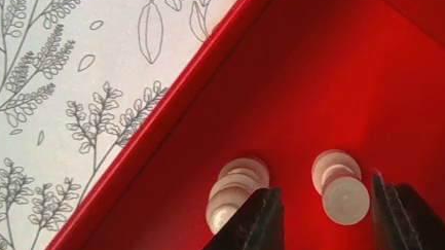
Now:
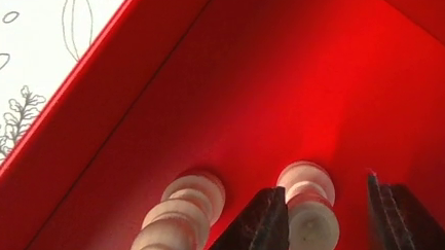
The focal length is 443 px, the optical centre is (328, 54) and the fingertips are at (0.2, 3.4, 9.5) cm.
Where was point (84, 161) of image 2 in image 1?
[157, 144]
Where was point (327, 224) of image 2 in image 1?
[359, 196]
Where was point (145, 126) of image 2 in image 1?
[205, 116]
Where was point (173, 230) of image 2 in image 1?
[239, 195]
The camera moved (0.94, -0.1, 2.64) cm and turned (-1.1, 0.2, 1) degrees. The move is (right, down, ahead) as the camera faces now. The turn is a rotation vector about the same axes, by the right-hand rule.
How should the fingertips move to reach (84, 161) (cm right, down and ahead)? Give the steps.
Match in image 1: (157, 144)
Lens distortion: small
Without the rotation = (157, 144) rotated by (1.1, -0.2, -1) degrees = (157, 138)
Parallax in x = 157 − 84 = 73 px
Pixels from centre = 157 − 328 = -171 px
Depth = (focal length × move right − pixels from centre × move ahead) / parallax = (443 × 0.94 − (-171) × 2.64) / 73 = (416.42 − (-451.44)) / 73 = 867.86 / 73 = 11.9 cm
Right of the camera = (x − centre x) × depth / focal length = (84 − 328) × 11.9 / 443 = -6.6 cm
Down from the camera = (y − centre y) × depth / focal length = (161 − 54) × 11.9 / 443 = 2.9 cm
From the fingertips = (right, down, depth) − fingertips = (-6.6, 2.9, 11.9) − (0.2, 3.4, 9.5) = (-6.8, -0.5, 2.4) cm
Is that point where the fingertips would close? no
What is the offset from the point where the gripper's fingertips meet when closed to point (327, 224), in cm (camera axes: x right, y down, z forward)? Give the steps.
Match in image 1: (359, 196)
Lens distortion: small
Without the rotation = (359, 196) rotated by (1.1, -0.2, -1) degrees = (360, 186)
Parallax in y = 186 − 224 = -38 px
Pixels from centre = 186 − 54 = 132 px
Depth = (focal length × move down − pixels from centre × move ahead) / parallax = (443 × (-0.1) − 132 × 2.64) / (-38) = (-44.3 − 348.48) / (-38) = -392.78 / (-38) = 10.3 cm
Right of the camera = (x − centre x) × depth / focal length = (327 − 328) × 10.3 / 443 = 0.0 cm
Down from the camera = (y − centre y) × depth / focal length = (224 − 54) × 10.3 / 443 = 4.0 cm
From the fingertips = (right, down, depth) − fingertips = (0.0, 4.0, 10.3) − (0.2, 3.4, 9.5) = (-0.2, 0.6, 0.8) cm
Is that point where the fingertips would close? yes
